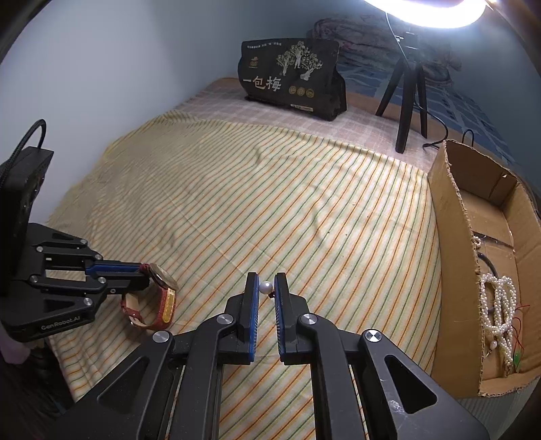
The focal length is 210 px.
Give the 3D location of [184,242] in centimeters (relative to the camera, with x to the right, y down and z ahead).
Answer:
(-8.3, 1.8, 20.0)

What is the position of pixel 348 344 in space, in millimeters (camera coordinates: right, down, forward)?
(29, 43, 61)

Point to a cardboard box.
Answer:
(453, 244)

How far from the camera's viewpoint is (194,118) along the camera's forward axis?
0.376 metres

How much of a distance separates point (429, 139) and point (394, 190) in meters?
0.214

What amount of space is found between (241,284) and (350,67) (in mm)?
975

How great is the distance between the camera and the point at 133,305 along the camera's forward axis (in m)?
0.146

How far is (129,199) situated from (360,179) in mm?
310

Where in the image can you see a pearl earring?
[265, 288]

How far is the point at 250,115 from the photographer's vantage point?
0.355 meters

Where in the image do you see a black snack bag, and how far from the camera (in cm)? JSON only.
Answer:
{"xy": [292, 79], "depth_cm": 30.9}

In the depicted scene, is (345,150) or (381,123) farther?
(381,123)

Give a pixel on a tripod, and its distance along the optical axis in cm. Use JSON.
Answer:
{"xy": [407, 101], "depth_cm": 21.9}

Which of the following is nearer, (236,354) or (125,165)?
(236,354)

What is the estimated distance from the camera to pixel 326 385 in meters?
0.042

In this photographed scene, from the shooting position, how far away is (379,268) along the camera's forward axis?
154mm

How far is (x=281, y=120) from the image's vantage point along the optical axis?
0.328m

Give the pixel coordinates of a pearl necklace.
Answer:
(500,304)

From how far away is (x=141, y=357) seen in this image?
0.157 feet

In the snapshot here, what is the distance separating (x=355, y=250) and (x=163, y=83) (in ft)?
1.886

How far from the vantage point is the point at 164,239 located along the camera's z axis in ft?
0.673

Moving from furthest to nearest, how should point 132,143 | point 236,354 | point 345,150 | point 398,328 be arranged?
point 132,143
point 345,150
point 398,328
point 236,354
